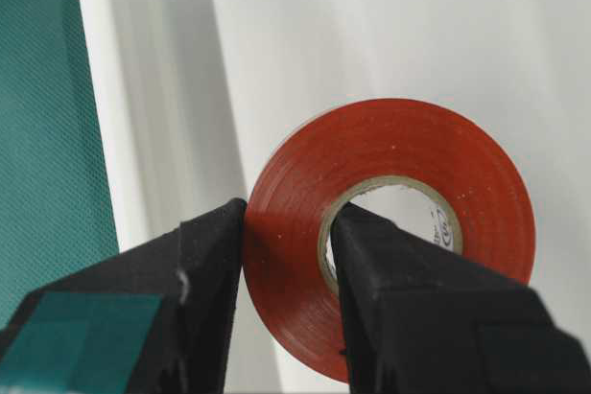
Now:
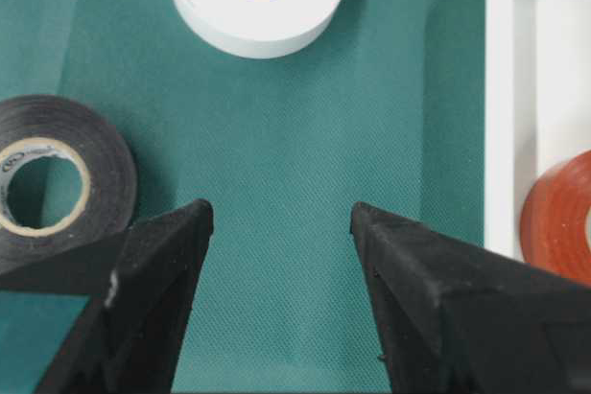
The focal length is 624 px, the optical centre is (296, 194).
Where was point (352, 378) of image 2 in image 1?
out of view
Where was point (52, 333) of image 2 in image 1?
on the gripper
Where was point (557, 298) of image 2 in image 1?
on the gripper
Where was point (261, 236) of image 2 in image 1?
out of view
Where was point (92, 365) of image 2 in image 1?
on the gripper
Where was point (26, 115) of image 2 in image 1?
out of view
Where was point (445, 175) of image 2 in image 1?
hidden
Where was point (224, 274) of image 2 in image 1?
out of view
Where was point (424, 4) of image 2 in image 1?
out of view
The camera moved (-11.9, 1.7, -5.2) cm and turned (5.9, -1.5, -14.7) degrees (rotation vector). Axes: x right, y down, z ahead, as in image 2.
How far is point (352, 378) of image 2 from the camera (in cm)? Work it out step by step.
In image 1: out of view, so can't triangulate
Depth by eye ≈ 24.7 cm
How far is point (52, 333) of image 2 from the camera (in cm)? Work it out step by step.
In image 1: it moves with the camera, so can't triangulate
Depth by eye ≈ 7.9 cm
